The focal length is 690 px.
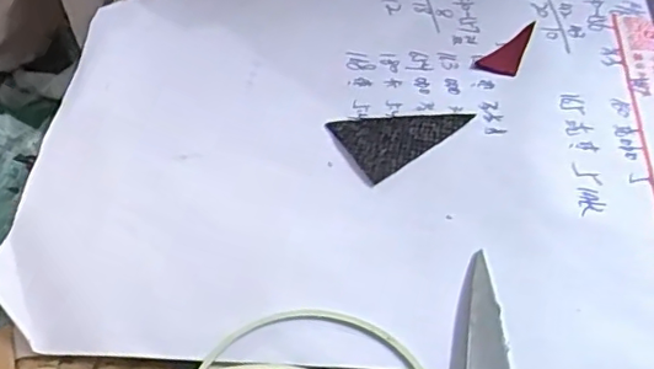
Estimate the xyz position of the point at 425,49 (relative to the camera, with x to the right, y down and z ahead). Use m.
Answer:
(0.029, -0.040, 0.204)

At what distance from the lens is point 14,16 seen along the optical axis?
41.17 inches

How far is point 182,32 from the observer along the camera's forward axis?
221 mm

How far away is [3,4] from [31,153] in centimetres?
23.2

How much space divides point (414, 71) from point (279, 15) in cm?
4.9

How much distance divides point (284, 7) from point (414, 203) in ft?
0.27

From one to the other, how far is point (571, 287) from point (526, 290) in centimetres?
1.0

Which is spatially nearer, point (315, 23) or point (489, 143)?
point (489, 143)

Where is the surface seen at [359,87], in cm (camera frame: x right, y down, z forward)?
(0.9, -2.8, 19.8)

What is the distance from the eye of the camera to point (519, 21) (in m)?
0.21

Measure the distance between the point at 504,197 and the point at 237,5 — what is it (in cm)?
10.7

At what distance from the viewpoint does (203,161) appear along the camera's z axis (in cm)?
19.2

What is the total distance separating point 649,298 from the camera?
15.9 centimetres

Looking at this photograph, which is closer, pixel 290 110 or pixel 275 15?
pixel 290 110

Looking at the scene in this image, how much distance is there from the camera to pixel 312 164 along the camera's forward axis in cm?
18.6

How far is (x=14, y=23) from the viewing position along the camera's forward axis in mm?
1061

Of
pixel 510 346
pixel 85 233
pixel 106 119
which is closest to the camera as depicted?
pixel 510 346

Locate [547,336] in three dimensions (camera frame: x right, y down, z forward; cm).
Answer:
(5.0, 3.5, 15.7)

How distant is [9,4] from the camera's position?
3.382ft

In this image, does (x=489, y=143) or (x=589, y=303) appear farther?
(x=489, y=143)

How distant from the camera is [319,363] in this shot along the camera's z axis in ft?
0.52

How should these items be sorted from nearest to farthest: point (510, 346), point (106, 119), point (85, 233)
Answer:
1. point (510, 346)
2. point (85, 233)
3. point (106, 119)

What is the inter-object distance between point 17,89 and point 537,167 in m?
1.13
